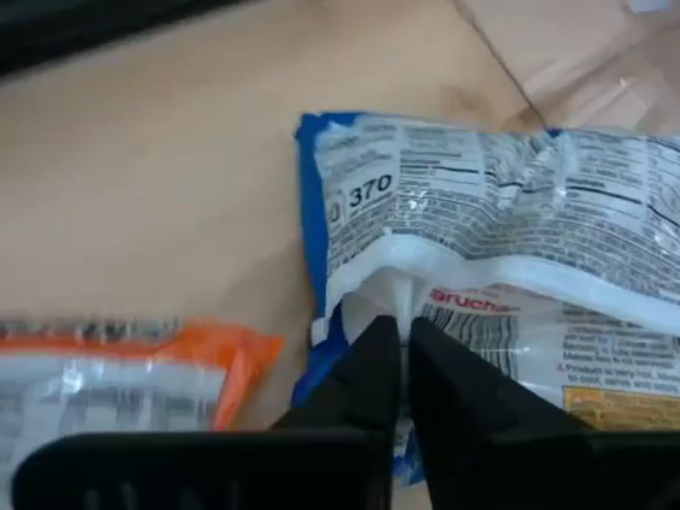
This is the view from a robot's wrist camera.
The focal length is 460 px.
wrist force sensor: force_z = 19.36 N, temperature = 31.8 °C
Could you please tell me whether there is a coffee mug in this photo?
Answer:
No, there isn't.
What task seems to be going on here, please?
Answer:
Picking up food packets.
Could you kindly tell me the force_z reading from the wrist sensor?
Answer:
The force_z reading is 19.36 N.
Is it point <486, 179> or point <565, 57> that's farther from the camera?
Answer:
Point <565, 57>
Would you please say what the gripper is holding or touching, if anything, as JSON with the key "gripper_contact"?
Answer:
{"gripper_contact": "blue-and-white packet"}
